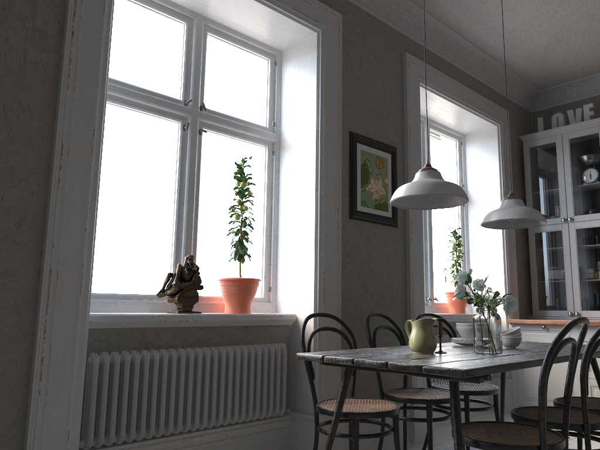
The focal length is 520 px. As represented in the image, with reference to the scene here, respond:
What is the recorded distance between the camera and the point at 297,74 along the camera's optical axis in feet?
11.7

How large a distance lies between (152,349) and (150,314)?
7.5 inches

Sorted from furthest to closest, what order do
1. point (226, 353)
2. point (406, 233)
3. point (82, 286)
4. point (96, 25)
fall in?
point (406, 233) > point (226, 353) > point (96, 25) > point (82, 286)

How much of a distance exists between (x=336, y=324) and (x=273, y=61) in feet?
6.22

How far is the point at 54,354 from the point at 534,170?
473 cm

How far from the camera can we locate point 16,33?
2.17 metres

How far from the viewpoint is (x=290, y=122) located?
3.57m

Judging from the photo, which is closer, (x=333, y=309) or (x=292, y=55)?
(x=333, y=309)

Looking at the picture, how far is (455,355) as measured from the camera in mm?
2400

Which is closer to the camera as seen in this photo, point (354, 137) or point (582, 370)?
point (582, 370)

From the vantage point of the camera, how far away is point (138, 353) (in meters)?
2.50

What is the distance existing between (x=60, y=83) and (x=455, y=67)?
3533mm

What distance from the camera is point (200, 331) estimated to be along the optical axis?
287cm

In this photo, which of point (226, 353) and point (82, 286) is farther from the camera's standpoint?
point (226, 353)

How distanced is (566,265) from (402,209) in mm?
2095

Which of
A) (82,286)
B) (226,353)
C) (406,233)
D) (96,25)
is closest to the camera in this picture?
(82,286)

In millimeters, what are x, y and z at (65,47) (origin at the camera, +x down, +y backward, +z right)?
(-777, -2275, -1124)

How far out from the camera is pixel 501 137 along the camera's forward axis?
17.1 ft

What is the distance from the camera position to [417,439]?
3.68 m

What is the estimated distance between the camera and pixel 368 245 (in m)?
3.62

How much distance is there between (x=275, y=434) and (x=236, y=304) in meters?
0.83

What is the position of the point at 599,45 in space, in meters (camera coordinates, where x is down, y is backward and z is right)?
(-1.62, -4.67, 2.49)

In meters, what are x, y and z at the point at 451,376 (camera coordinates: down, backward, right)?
(0.55, -1.89, 0.47)
